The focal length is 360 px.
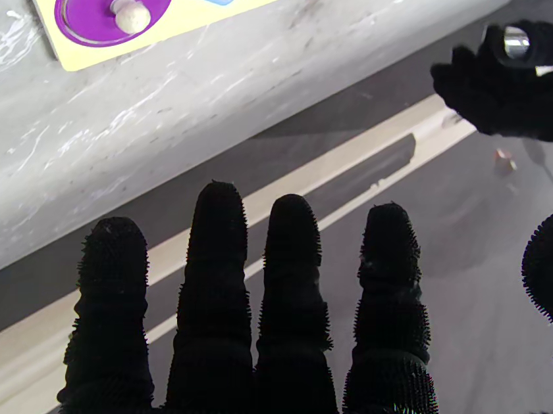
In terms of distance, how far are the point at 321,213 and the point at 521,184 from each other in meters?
0.451

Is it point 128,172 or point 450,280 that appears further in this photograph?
point 450,280

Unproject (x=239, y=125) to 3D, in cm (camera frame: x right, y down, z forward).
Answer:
(-4.5, -10.0, 44.6)

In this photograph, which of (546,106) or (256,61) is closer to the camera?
(546,106)

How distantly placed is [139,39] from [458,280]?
64.3 centimetres

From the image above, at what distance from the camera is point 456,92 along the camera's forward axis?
24.7cm

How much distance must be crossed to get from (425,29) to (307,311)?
1.887ft

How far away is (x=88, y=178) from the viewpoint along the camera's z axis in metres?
0.316

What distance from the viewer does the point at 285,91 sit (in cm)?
42.7

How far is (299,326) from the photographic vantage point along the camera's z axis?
0.349 feet

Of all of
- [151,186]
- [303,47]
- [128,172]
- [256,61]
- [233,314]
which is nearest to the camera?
[233,314]

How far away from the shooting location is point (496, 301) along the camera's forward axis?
657mm

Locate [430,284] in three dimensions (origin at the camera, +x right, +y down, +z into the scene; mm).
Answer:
(266, 134, 614)

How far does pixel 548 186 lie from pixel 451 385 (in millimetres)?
462

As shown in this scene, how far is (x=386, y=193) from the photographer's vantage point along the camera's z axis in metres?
0.609

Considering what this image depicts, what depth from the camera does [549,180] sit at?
0.741m

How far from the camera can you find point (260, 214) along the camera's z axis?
1.746ft

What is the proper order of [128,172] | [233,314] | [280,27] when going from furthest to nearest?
[128,172] → [280,27] → [233,314]

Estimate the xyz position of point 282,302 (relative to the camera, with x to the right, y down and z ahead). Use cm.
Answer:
(0.2, 2.9, 10.9)

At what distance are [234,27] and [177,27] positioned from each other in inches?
2.10

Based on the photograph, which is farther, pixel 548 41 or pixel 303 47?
pixel 303 47

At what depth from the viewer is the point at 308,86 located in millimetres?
461

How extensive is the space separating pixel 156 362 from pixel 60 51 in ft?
1.295
